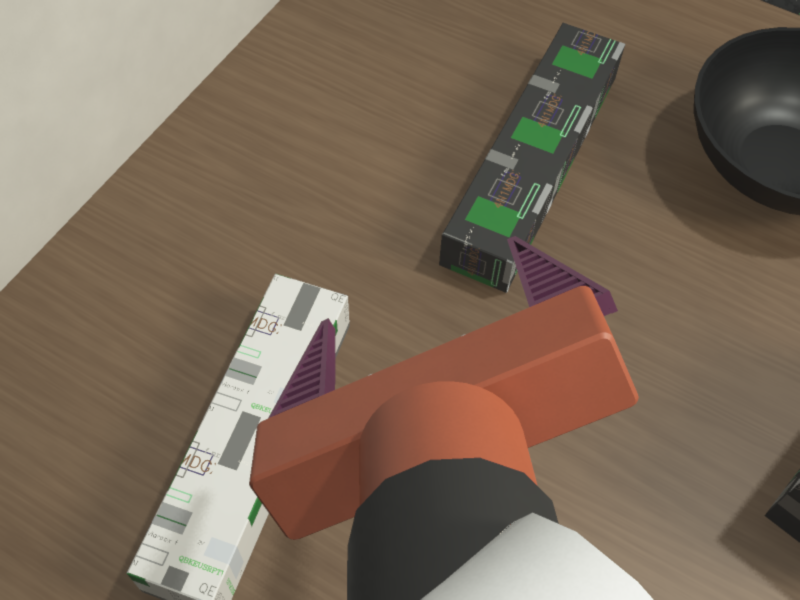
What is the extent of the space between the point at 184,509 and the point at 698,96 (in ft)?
1.337

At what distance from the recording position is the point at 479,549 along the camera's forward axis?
21.7cm

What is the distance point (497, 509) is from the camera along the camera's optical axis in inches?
9.05

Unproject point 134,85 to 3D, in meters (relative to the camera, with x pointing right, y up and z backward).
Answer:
(-0.172, 0.139, -0.623)

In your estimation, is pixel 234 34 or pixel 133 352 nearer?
pixel 133 352

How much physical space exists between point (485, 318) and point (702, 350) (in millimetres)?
133

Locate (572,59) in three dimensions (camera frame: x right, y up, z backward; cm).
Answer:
(11.9, 16.5, -66.0)

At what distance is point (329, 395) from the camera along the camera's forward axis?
31.9cm

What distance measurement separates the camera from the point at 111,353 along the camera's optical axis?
0.577 meters

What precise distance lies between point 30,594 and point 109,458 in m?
0.081

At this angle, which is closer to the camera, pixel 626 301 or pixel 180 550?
pixel 180 550

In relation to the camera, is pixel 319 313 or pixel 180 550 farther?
pixel 319 313

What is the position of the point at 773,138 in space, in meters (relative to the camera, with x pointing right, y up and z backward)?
(0.259, 0.112, -0.667)

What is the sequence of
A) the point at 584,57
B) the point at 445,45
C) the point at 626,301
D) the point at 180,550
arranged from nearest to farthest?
1. the point at 180,550
2. the point at 626,301
3. the point at 584,57
4. the point at 445,45

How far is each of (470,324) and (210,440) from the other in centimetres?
17.6

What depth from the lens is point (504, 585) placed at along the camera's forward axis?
191 mm

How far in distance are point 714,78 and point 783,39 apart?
57mm

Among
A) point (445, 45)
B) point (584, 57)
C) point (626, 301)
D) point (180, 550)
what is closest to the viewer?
point (180, 550)

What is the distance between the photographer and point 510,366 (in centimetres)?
28.7

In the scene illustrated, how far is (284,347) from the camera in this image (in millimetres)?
539

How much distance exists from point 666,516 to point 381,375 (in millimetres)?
281

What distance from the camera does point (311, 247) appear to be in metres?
0.619

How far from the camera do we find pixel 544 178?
1.989 feet
